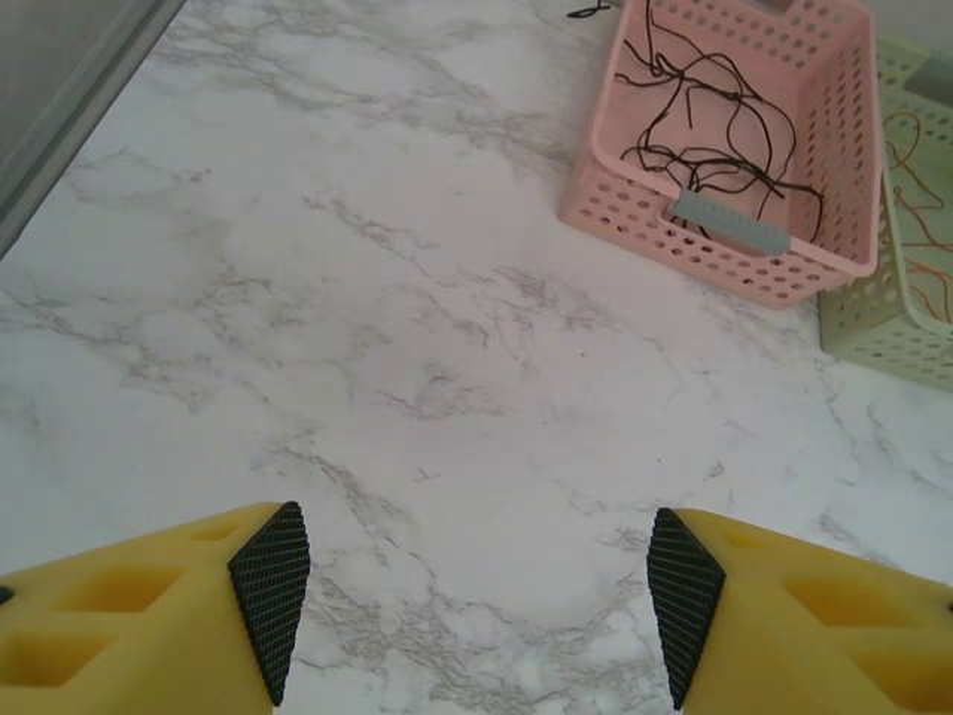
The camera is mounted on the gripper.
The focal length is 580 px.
Which would be closer to the fingertips, the grey studded grip at 693,207 or the green basket at 885,321?

the grey studded grip

